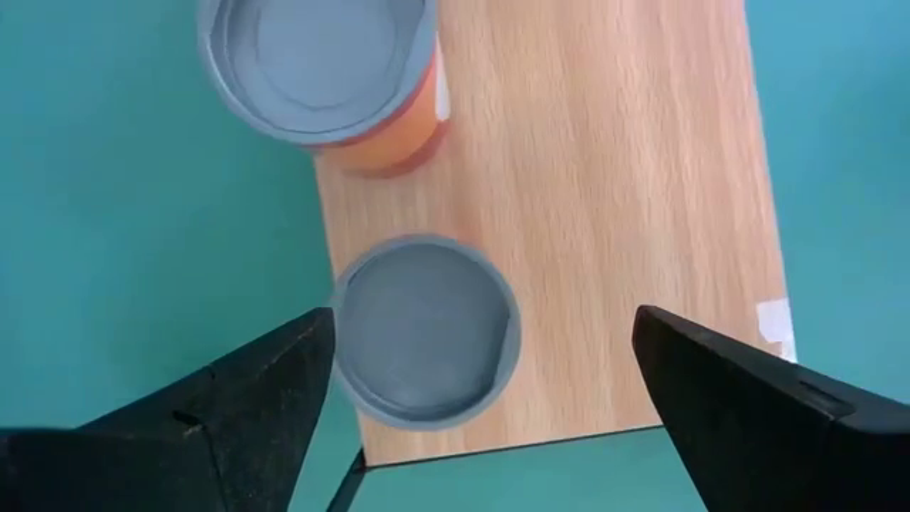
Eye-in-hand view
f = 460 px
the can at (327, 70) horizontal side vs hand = Left.
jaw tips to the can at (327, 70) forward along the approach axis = 2 in.
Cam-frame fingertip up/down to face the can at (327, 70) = Up.
